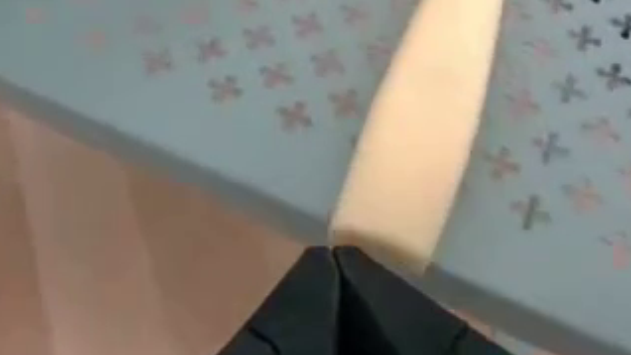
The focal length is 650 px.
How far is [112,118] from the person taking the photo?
12.9 cm

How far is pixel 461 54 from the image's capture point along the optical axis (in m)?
0.134

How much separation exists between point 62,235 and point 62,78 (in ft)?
0.526

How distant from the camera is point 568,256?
120 mm

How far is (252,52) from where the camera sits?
0.140 metres

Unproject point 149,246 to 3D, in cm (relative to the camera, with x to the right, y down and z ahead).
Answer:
(-7.2, 3.0, 27.5)

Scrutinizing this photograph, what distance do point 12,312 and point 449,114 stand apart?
0.209m

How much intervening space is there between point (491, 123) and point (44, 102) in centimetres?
9.2

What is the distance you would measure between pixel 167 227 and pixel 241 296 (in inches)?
1.80

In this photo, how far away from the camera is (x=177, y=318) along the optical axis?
0.261 m

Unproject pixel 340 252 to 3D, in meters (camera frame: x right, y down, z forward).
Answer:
(0.004, 0.012, 0.104)

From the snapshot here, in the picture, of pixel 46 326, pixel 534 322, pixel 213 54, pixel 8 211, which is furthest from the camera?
pixel 8 211

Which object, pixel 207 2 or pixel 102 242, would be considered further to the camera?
pixel 102 242

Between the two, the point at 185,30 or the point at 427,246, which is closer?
the point at 427,246

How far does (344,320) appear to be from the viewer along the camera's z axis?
0.287 ft

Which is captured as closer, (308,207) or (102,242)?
(308,207)

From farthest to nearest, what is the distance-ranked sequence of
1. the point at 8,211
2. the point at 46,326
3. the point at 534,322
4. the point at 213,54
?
the point at 8,211 > the point at 46,326 > the point at 213,54 > the point at 534,322

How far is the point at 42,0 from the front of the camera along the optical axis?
0.143 m

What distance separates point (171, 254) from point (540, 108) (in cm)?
18.2

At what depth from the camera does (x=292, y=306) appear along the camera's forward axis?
0.081m

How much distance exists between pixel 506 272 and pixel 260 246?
6.82 inches

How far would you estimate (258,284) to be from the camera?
0.890ft

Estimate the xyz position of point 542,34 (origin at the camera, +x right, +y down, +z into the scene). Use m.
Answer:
(0.050, -0.032, 0.147)
